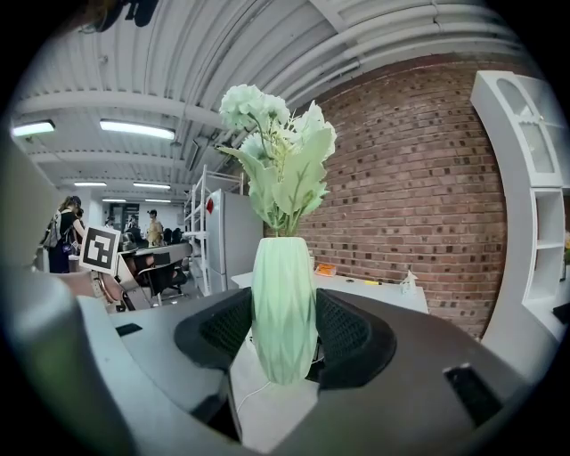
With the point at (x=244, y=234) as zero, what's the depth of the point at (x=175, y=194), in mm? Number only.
2411
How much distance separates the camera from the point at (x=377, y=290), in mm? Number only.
651
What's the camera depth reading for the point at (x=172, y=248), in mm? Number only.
193
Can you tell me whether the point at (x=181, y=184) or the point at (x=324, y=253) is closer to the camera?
point at (x=324, y=253)
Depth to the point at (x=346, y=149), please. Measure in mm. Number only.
925
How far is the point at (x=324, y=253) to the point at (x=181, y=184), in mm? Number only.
5076
